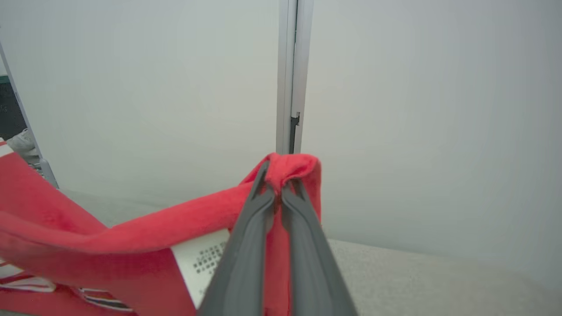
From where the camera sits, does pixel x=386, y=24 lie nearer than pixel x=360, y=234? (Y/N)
Y
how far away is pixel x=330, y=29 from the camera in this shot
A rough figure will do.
~43 centimetres
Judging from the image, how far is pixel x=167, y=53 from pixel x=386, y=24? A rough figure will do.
~50 centimetres
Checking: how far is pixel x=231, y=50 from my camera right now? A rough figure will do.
~49 centimetres
